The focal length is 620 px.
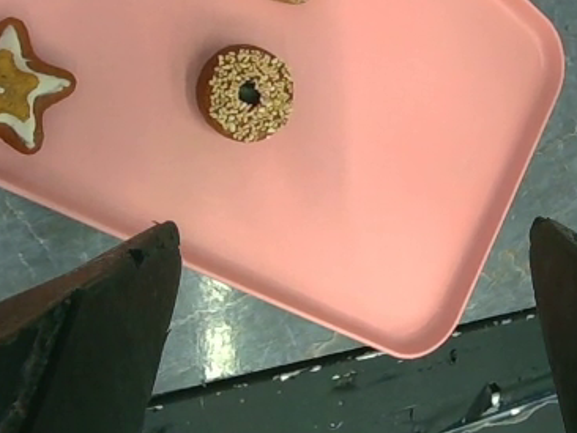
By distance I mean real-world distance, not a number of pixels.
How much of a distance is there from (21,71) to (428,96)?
20.4cm

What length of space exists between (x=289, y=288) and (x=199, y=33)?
0.439ft

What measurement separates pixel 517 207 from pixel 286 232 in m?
0.163

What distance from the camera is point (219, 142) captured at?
0.967ft

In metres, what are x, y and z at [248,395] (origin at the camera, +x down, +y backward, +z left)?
(0.090, -0.325, 0.019)

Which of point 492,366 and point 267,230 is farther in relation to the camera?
point 492,366

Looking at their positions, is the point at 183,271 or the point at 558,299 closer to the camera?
the point at 558,299

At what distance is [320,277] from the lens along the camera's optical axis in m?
0.330

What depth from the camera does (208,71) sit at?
274mm

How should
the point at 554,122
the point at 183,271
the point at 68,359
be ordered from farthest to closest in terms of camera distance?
the point at 554,122
the point at 183,271
the point at 68,359

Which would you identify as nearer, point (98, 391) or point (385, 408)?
point (98, 391)

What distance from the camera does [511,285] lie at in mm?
394

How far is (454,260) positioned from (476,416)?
10.6 cm

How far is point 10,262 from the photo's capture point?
27.1 cm

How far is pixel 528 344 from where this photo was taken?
40.5 centimetres

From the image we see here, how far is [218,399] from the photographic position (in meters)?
0.319

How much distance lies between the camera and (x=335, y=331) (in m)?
0.342

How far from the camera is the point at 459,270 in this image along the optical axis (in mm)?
366

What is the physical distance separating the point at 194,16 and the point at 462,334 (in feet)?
0.801

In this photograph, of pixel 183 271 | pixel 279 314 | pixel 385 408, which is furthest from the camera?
pixel 385 408

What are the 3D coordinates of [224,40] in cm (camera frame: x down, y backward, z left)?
(-8.2, -28.7, 3.0)

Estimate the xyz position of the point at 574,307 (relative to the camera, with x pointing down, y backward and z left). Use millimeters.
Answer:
(18, -114, -54)

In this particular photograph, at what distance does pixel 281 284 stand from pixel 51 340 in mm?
227
